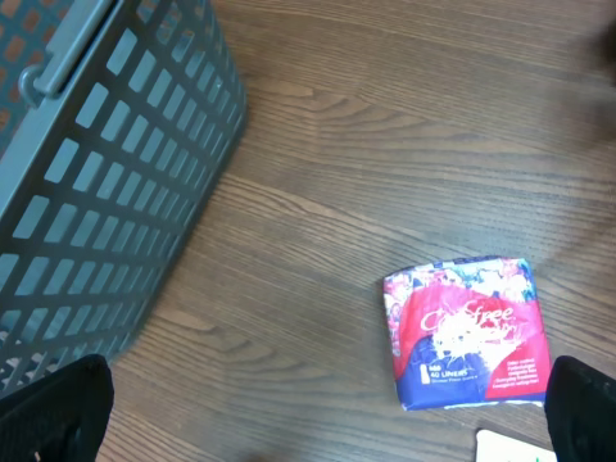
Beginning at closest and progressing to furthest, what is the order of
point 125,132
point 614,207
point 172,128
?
point 125,132
point 172,128
point 614,207

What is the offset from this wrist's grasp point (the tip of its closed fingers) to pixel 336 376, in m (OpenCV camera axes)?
(0.027, 0.114, 0.326)

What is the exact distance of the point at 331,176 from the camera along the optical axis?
0.46 meters

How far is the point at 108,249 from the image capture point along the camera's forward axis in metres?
0.32

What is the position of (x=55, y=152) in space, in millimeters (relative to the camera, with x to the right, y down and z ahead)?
(-138, -43, 232)

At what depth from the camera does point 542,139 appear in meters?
0.42

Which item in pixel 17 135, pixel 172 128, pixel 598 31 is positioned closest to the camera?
pixel 17 135

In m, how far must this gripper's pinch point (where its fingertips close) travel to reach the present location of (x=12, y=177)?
0.19

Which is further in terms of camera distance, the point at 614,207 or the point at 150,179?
the point at 614,207

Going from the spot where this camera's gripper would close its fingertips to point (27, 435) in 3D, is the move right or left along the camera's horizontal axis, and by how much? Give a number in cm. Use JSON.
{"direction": "left", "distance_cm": 4.6}

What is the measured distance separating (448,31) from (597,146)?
7.85 inches

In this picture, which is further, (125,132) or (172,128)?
(172,128)

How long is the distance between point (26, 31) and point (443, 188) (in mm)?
463

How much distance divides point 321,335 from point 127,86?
0.29 meters

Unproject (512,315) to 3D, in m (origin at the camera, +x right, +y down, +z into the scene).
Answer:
(0.174, 0.071, 0.346)

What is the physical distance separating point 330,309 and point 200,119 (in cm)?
22.3

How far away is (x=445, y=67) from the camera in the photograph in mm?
451

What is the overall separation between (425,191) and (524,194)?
9.8 cm

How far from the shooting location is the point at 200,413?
0.44 metres

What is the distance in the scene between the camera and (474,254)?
0.41 meters

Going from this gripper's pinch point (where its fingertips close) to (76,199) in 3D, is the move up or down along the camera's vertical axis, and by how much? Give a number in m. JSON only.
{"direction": "up", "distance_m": 0.054}

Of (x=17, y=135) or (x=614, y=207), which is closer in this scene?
(x=17, y=135)

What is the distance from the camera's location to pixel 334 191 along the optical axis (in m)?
0.45

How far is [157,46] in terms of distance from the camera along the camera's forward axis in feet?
0.89

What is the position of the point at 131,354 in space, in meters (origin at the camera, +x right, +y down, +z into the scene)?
(-0.196, 0.138, 0.468)

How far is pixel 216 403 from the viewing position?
17.36 inches
